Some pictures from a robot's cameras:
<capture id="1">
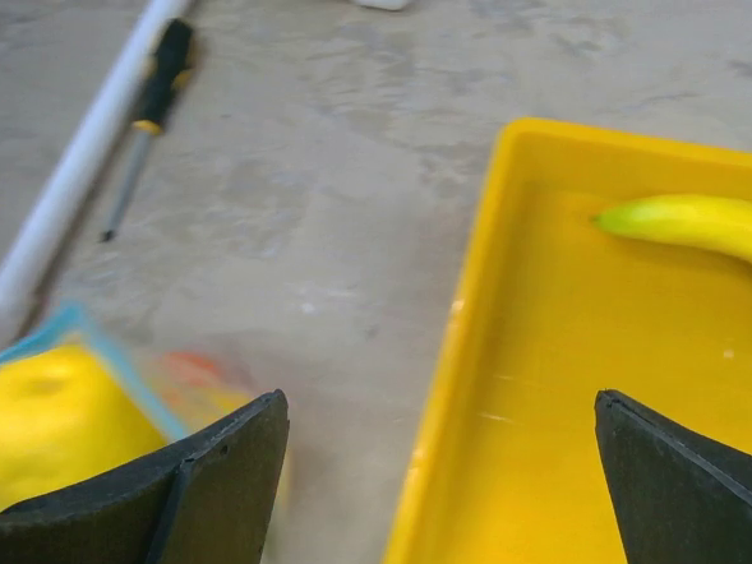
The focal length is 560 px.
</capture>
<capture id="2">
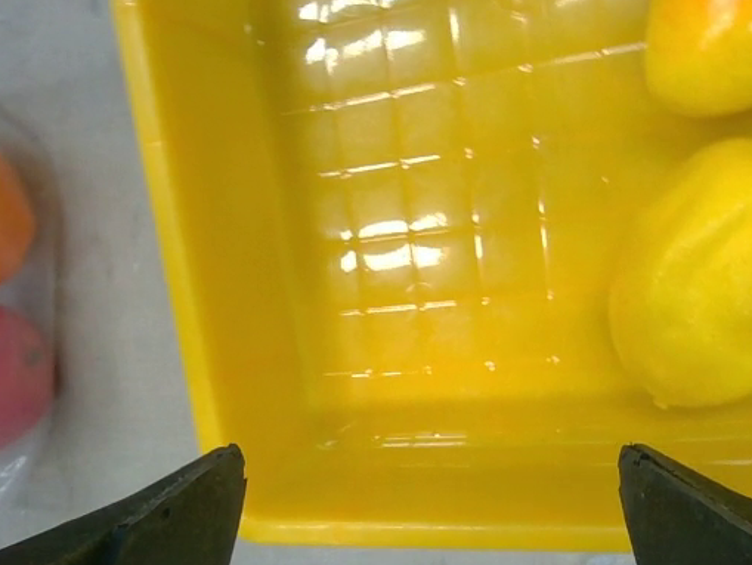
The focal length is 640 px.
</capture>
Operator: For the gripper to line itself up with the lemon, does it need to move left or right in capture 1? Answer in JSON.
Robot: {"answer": "left"}
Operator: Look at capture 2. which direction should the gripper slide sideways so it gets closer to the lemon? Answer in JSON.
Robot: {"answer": "right"}
